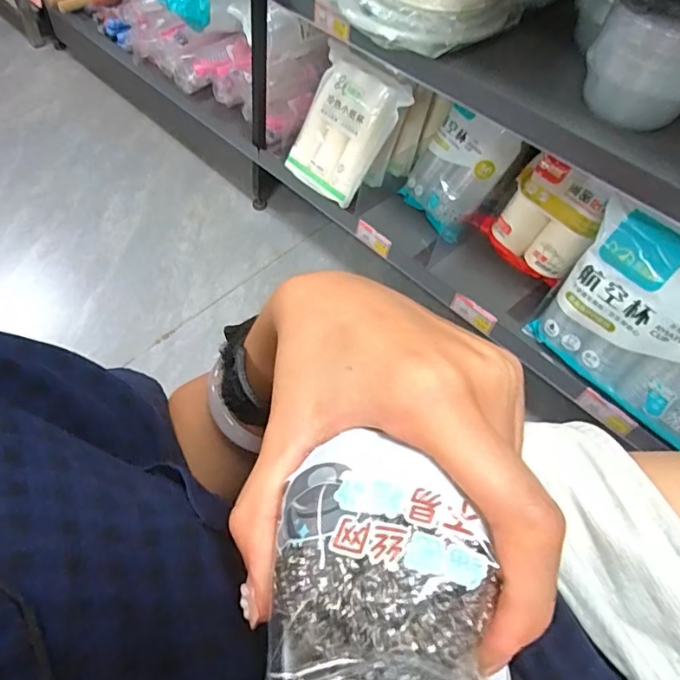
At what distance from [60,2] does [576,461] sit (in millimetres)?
1400

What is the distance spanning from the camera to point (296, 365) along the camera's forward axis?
17.6cm

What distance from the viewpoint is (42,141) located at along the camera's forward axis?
1.08 metres

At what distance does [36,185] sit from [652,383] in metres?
1.13

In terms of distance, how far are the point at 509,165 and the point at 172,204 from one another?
0.67m

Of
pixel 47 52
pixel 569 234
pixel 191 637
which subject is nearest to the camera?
pixel 191 637

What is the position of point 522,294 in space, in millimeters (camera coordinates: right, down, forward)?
(293, -83, 875)

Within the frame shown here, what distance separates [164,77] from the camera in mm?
1023

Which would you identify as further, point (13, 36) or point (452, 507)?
point (13, 36)

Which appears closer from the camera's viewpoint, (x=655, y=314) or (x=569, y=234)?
(x=655, y=314)

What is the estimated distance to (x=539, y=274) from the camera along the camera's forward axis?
857 mm

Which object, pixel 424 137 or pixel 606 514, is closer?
pixel 606 514

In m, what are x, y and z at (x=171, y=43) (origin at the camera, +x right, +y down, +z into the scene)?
(-0.337, -0.592, 0.942)

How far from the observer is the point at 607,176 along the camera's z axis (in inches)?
24.89

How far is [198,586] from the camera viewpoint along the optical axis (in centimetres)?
18.1

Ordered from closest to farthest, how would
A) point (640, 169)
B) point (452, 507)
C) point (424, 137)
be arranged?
point (452, 507), point (640, 169), point (424, 137)

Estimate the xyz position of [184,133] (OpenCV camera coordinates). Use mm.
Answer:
(-360, -479, 1118)

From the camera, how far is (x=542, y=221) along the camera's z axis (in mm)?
830

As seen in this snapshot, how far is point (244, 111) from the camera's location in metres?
0.92

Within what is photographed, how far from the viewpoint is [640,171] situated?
1.985 ft

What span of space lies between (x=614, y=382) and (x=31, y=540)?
75.7 centimetres

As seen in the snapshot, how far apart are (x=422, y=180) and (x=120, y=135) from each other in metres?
0.72

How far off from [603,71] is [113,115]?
3.402ft
